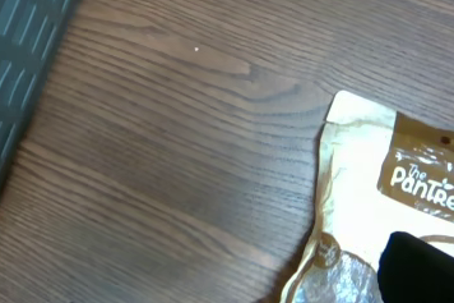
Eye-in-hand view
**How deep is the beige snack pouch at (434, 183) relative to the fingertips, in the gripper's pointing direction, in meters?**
Around 0.152m forward.

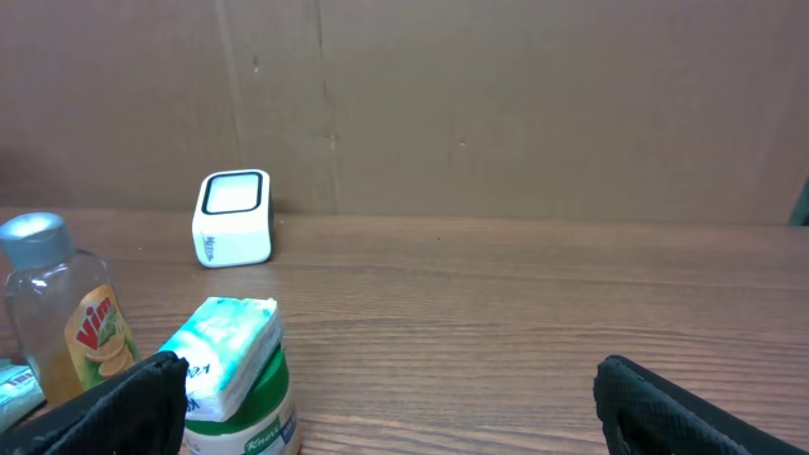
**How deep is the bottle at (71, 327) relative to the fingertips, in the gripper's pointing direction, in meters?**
Around 0.131m forward.

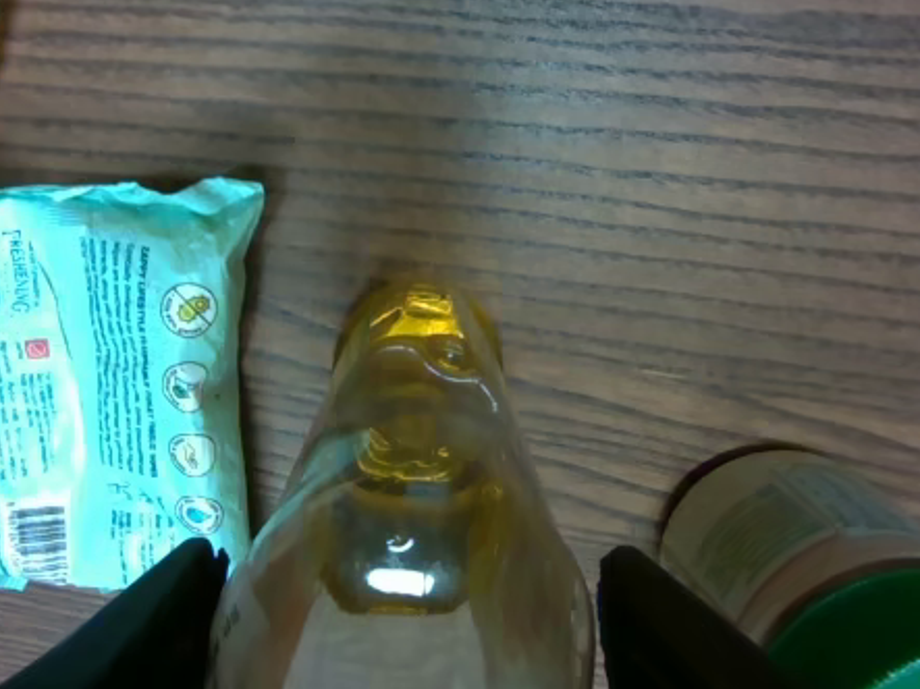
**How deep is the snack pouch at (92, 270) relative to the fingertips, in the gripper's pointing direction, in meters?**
Around 0.076m forward.

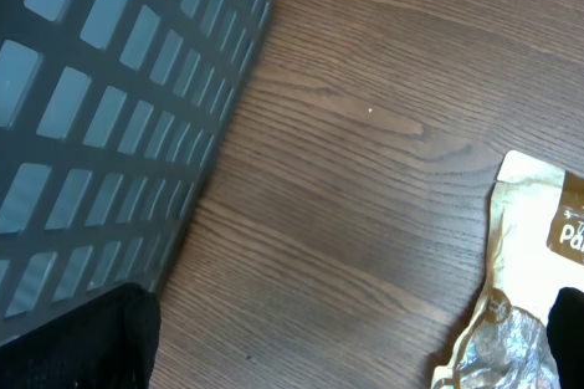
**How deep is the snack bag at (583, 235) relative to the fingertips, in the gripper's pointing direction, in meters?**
Around 0.155m forward.

